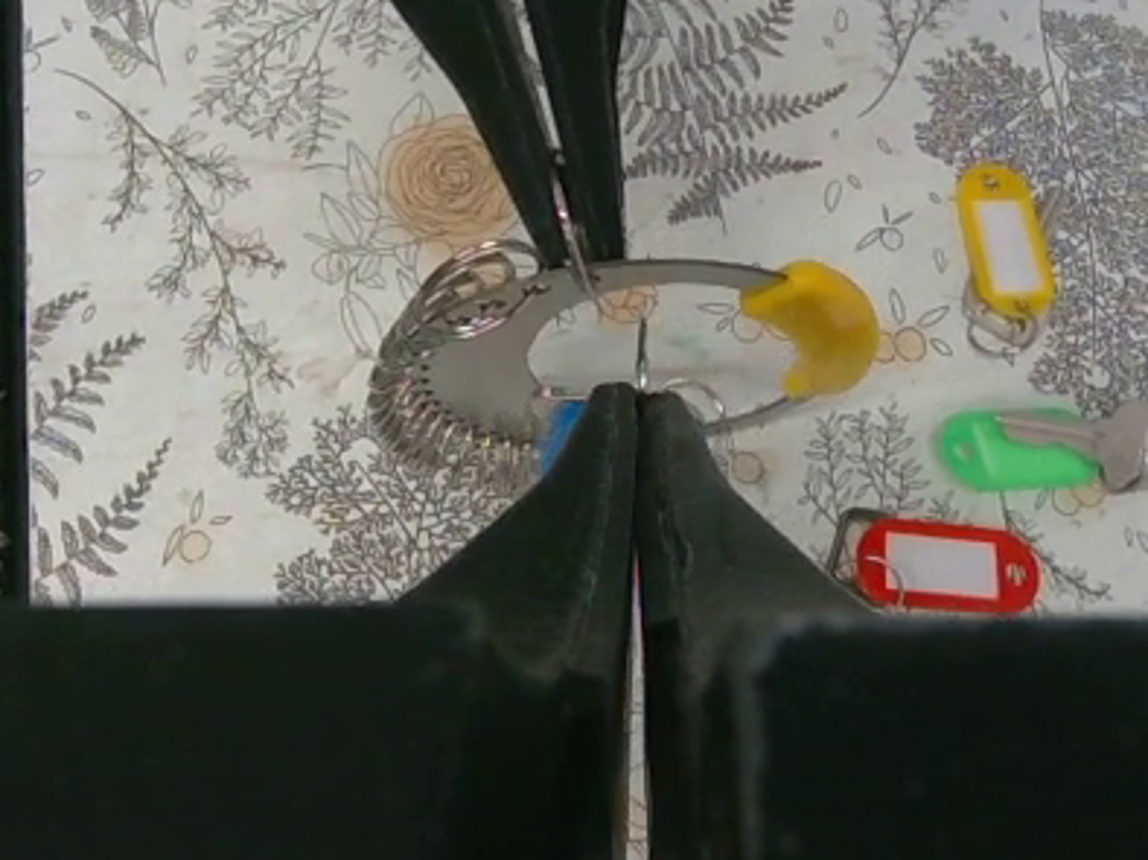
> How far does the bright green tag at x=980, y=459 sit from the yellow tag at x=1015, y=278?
Approximately 5.5 cm.
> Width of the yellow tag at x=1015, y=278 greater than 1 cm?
Yes.
